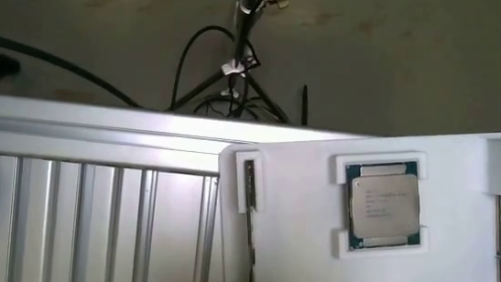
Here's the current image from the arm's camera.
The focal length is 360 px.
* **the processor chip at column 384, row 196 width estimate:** 4.3 centimeters.
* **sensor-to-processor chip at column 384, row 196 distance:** 21.9 centimeters.
